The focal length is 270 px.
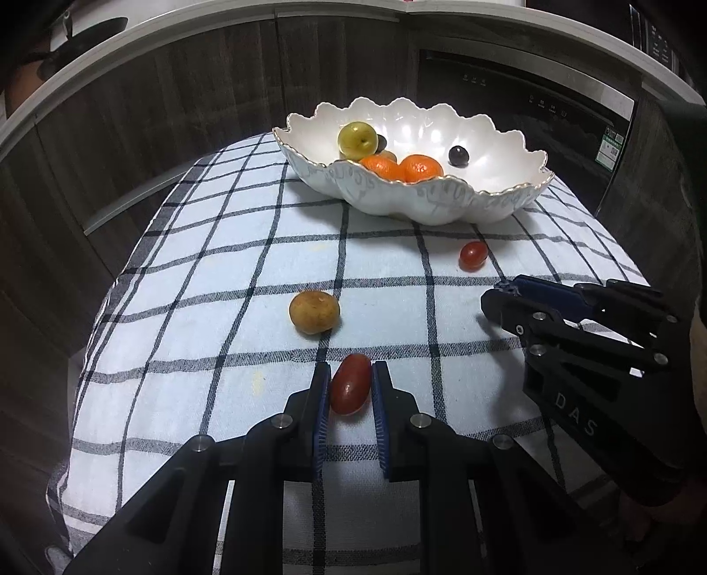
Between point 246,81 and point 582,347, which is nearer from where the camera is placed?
point 582,347

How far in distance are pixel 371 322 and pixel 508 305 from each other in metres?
0.08

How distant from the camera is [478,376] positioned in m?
0.14

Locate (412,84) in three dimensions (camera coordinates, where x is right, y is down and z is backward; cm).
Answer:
(18.8, -65.1, -61.2)

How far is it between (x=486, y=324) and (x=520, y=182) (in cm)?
17.9

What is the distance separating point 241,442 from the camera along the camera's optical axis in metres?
0.07

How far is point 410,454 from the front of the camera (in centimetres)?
6.5

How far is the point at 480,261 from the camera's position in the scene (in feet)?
0.60

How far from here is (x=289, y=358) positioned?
5.80 inches

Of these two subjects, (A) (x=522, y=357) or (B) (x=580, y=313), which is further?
(A) (x=522, y=357)

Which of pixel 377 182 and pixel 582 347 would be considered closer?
pixel 582 347

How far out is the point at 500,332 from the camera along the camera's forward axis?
0.507 feet

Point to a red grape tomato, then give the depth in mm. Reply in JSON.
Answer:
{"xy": [351, 389], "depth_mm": 107}

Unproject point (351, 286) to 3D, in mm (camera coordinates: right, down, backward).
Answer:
(0, -9, -182)

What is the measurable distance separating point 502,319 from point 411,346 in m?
0.05

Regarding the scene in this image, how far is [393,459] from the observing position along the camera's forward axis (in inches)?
2.47

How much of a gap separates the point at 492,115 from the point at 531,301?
639mm

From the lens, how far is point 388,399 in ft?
0.29
